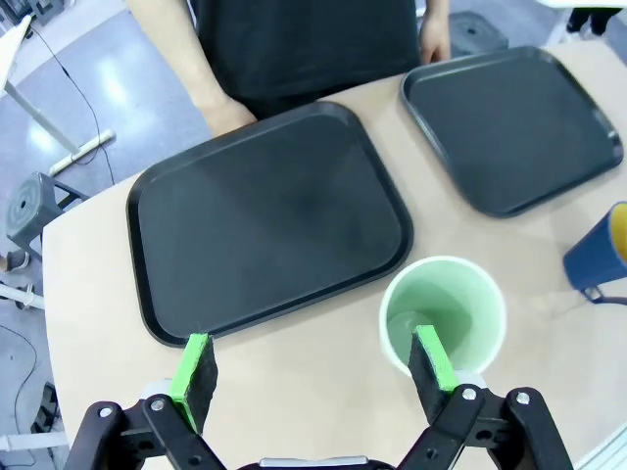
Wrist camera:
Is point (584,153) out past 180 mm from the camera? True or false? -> True.
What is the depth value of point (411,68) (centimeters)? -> 51.9 cm.
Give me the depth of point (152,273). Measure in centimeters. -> 42.4 cm.
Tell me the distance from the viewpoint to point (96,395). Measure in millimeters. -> 374 mm.
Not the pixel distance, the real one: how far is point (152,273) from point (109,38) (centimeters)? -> 265.3 cm.
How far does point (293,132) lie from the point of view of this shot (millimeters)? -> 473 mm.
